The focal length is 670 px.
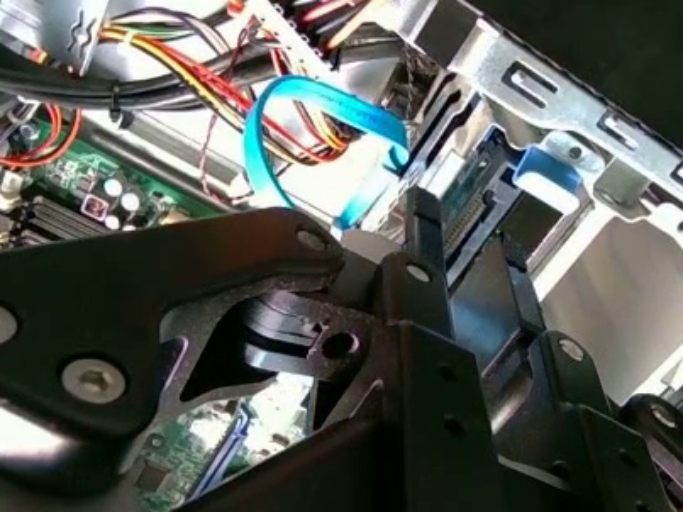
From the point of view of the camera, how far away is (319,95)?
201mm

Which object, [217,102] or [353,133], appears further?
[353,133]

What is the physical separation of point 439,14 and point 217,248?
7.2cm

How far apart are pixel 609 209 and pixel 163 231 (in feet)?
0.376

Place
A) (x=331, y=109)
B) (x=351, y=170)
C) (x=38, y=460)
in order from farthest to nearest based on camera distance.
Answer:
(x=351, y=170) → (x=331, y=109) → (x=38, y=460)

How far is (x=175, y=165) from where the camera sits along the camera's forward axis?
1.095 feet

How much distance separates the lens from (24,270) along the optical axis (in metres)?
0.082

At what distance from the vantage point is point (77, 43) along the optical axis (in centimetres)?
25.9

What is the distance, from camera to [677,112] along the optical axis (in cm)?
13.6

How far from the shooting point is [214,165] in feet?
1.093

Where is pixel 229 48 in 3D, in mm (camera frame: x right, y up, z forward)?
(-44, 84, 282)

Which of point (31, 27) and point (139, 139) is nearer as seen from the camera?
point (31, 27)

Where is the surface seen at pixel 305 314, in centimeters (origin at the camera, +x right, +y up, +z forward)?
(-0.6, -1.0, 11.3)

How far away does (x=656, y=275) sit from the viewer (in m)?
0.229

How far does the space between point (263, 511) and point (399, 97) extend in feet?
0.759

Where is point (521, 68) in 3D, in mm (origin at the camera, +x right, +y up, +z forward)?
(38, 40, 141)

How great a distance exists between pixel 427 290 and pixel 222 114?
15.2cm

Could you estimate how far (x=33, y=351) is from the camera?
0.073 m

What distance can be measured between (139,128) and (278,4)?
21.4 centimetres

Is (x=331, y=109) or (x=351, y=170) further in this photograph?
(x=351, y=170)

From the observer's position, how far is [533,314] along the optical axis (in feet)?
0.425

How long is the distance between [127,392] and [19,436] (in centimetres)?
1.1

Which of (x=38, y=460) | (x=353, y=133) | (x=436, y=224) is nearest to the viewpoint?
(x=38, y=460)
